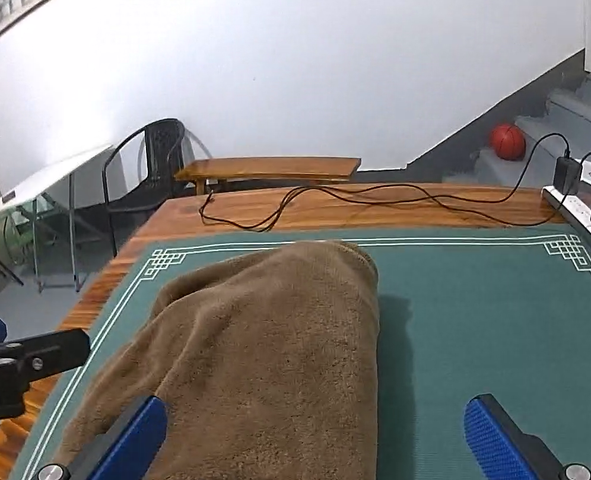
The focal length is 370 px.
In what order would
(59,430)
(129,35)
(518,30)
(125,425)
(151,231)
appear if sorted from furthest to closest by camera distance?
(129,35) → (518,30) → (151,231) → (59,430) → (125,425)

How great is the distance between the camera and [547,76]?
5.060 feet

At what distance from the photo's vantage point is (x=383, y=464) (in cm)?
25.3

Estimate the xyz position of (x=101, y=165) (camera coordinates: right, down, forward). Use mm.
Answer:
(-1273, -523, 2132)

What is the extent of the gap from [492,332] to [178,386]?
327 millimetres

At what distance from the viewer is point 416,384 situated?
31.8cm

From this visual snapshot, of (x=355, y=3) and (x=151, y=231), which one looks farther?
(x=355, y=3)

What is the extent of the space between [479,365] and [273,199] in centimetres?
51.3

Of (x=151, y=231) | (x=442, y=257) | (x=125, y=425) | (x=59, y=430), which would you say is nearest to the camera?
(x=125, y=425)

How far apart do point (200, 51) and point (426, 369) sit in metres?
2.001

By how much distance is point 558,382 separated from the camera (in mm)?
279

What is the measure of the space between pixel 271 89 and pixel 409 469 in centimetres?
193.2

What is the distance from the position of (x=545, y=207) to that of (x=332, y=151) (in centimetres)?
152.4

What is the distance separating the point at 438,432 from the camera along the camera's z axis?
0.266 meters

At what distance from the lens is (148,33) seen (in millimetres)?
1751

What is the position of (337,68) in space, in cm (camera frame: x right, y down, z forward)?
(20.9, -91.3, 177.1)

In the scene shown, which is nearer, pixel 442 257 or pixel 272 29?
pixel 442 257

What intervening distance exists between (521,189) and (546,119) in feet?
4.928

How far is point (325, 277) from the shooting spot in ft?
1.090

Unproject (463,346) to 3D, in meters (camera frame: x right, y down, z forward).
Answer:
(0.179, 0.110, 0.348)

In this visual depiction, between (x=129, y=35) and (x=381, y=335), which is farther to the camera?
(x=129, y=35)

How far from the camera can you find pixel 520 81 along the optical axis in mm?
1603

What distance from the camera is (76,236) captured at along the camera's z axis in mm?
2336
